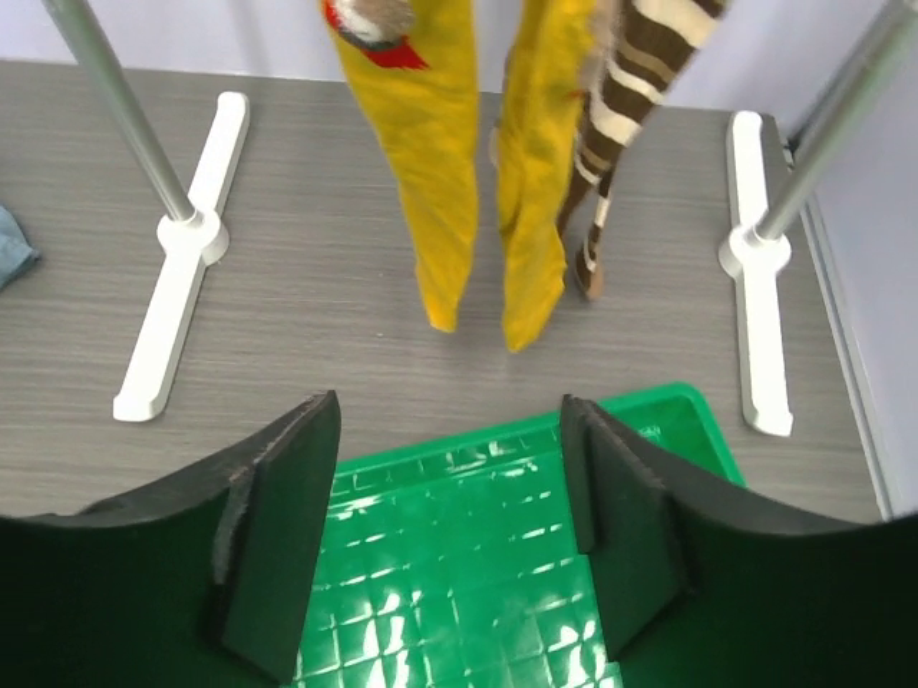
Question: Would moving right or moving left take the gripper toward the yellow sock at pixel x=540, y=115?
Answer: right

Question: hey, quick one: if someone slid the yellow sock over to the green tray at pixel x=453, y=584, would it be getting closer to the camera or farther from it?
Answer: farther

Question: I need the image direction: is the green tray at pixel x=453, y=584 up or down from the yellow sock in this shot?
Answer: down

